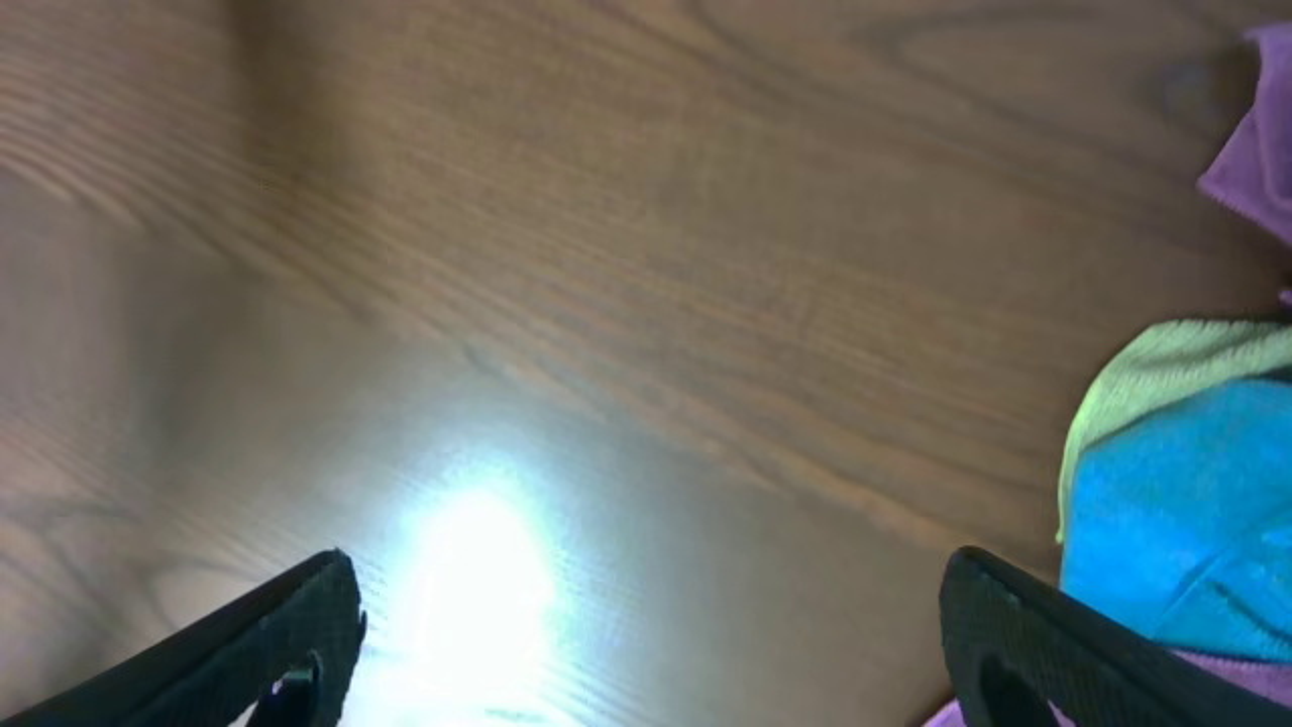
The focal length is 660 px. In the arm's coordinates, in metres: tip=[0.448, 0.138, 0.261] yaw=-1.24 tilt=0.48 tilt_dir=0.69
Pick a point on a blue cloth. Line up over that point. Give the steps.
Blue cloth: pixel (1177, 556)
Where the gripper would land: (730, 434)
Gap right in the picture ~ 0.190 m
Gap up in the picture ~ -0.042 m
Picture right, in the arm's axes = (cos(yaw), sin(yaw)) = (cos(-1.24), sin(-1.24)) = (0.325, -0.946)
Picture up, in the arm's axes = (-sin(yaw), cos(yaw)) = (0.946, 0.325)
Move = gap right * picture right + gap up * picture up = 0.190 * (0.325, -0.946) + (-0.042) * (0.946, 0.325) = (0.022, -0.193) m
Target = tip + move = (0.448, 0.138) + (0.022, -0.193) = (0.470, -0.055) m
Distance to move = sqrt(0.022**2 + (-0.193)**2) = 0.194 m
Already lined up (within 0.02 m)? 0.194 >= 0.02, so no
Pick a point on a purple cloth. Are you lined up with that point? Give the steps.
Purple cloth: pixel (1244, 180)
Where the gripper would land: (730, 434)
Gap right in the picture ~ 0.236 m
Gap up in the picture ~ 0.124 m
Picture right, in the arm's axes = (cos(yaw), sin(yaw)) = (cos(-1.24), sin(-1.24)) = (0.325, -0.946)
Picture up, in the arm's axes = (-sin(yaw), cos(yaw)) = (0.946, 0.325)
Move = gap right * picture right + gap up * picture up = 0.236 * (0.325, -0.946) + 0.124 * (0.946, 0.325) = (0.194, -0.183) m
Target = tip + move = (0.448, 0.138) + (0.194, -0.183) = (0.642, -0.045) m
Distance to move = sqrt(0.194**2 + (-0.183)**2) = 0.267 m
Lined up (within 0.02 m)? 0.267 >= 0.02, so no
